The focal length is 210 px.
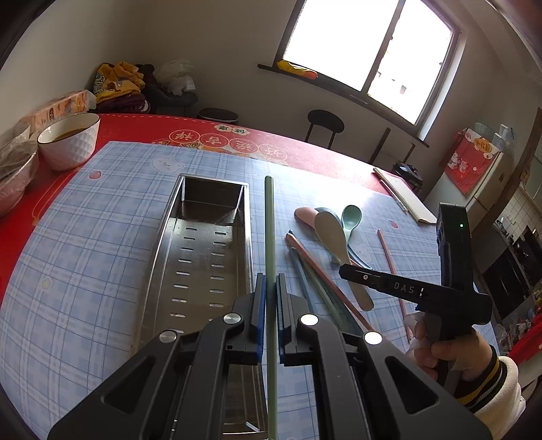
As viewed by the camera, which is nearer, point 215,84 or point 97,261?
point 97,261

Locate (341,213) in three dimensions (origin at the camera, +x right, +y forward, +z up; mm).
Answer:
(128, 353, 21)

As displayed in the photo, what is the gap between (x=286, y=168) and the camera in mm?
444

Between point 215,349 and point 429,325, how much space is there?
0.181 m

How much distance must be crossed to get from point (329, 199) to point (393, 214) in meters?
0.201

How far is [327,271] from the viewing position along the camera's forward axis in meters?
0.264

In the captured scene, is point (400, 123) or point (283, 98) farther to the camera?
point (400, 123)

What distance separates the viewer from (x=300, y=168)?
466 millimetres

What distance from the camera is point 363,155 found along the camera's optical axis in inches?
56.28

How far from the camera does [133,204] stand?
0.796ft

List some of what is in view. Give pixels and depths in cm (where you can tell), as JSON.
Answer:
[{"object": "steel utensil tray", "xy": [203, 257], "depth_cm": 22.4}, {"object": "white bowl", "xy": [69, 140]}, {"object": "red tablecloth", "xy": [142, 125], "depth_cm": 42.0}, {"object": "blue plaid mat", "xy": [102, 237], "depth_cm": 19.1}, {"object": "clear bowl", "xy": [14, 169]}, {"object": "flat cream box", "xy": [403, 195], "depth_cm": 56.4}]

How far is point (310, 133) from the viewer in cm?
121.7

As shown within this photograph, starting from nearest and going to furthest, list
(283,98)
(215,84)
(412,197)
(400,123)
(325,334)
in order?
1. (325,334)
2. (412,197)
3. (215,84)
4. (283,98)
5. (400,123)

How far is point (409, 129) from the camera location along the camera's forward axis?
137.7 cm

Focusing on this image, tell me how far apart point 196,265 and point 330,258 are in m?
0.178

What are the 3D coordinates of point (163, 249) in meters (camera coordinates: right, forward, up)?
(-0.107, 0.191, -0.024)

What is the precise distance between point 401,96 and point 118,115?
6.132ft

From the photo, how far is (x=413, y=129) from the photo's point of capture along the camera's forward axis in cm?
137.8
